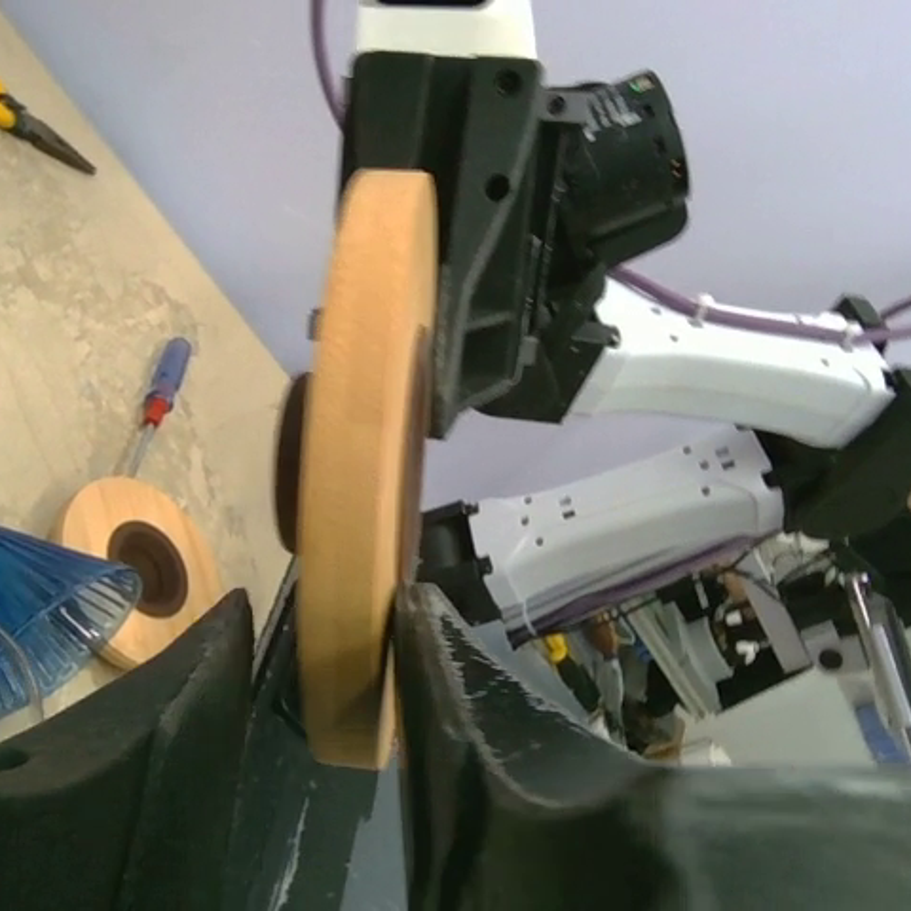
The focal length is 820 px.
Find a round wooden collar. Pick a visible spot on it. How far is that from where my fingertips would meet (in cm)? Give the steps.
Where the fingertips would meet: pixel (335, 596), depth ~ 14.8 cm
Round wooden collar: pixel (363, 412), depth ~ 11.6 cm
Ahead = object depth - fingertip depth = 11.6 - 14.8 = -3.2 cm
Right of the fingertips ~ 0.6 cm
Down from the fingertips ~ -3.1 cm
Distance = sqrt(ahead**2 + right**2 + down**2) = sqrt((-3.2)**2 + 0.6**2 + (-3.1)**2) = 4.5 cm
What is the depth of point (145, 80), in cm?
72.8
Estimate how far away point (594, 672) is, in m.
1.104
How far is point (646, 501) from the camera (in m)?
0.524
